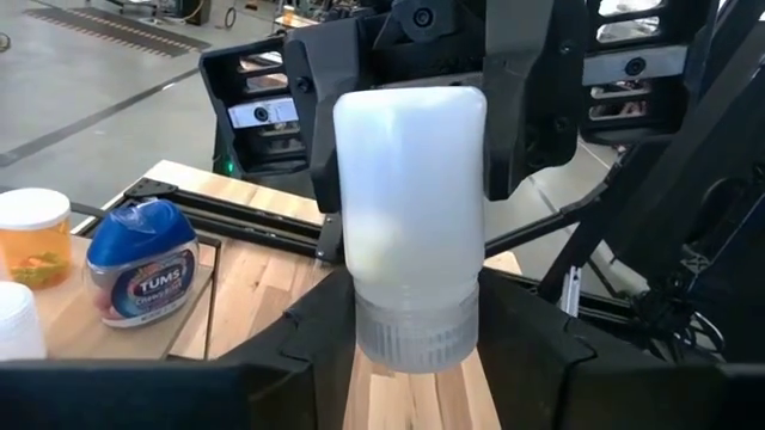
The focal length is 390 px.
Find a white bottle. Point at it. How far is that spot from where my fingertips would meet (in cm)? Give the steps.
Where the fingertips would meet: pixel (420, 285), depth ≈ 11.0 cm
White bottle: pixel (408, 129), depth ≈ 8.1 cm
Ahead = object depth - fingertip depth = 8.1 - 11.0 = -2.9 cm
Right of the fingertips ≈ -0.5 cm
Down from the fingertips ≈ -3.8 cm
Total distance = √(ahead² + right² + down²) = √((-2.9)² + (-0.5)² + (-3.8)²) = 4.8 cm
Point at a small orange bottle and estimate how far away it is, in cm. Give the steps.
Pixel: (36, 208)
Edges: (35, 189), (35, 289)
Span in pixels = 289 - 189 = 100 px
Actual span ≈ 7.7 cm
Distance = focal length × actual span / span in pixels = 390 × 7.7 / 100 = 30.0 cm
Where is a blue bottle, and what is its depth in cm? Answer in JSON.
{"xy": [145, 245], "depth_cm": 26.3}
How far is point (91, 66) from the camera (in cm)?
322.8
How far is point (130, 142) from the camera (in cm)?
244.5
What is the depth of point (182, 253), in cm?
28.9
